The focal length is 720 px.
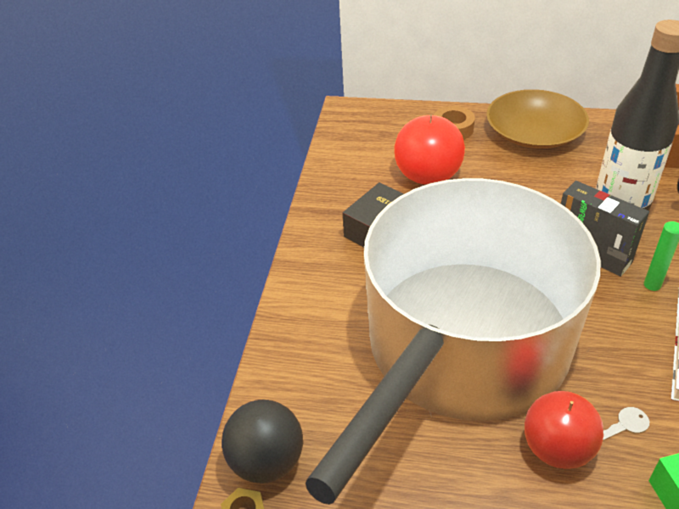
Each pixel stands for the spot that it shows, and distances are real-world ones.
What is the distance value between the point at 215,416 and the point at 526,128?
32.06 inches

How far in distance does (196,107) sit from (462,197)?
5.335 ft

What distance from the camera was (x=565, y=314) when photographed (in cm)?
69.3

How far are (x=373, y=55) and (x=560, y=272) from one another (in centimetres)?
62.7

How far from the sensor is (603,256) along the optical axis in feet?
2.439

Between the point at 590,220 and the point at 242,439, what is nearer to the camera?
the point at 242,439

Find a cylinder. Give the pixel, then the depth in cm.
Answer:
(662, 256), 69.3 cm

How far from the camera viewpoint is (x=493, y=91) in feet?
3.922

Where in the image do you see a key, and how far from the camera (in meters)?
(628, 422), 0.617 meters

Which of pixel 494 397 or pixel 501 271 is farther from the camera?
pixel 501 271

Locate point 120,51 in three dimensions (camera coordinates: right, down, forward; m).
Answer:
(-0.753, -0.698, 2.457)

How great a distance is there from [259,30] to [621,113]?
2.001 m

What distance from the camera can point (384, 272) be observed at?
2.328 ft

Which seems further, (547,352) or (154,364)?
(154,364)

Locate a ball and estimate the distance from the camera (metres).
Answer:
(262, 441), 0.555 metres

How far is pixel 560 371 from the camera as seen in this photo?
62.2 cm

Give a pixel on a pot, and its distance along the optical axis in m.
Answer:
(472, 288), 0.736 m

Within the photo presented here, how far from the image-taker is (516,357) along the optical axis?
1.849 feet

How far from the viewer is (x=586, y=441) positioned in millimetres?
557

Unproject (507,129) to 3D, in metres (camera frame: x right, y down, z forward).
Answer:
(0.220, -0.164, 0.934)

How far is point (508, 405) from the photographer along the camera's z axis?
0.614 meters
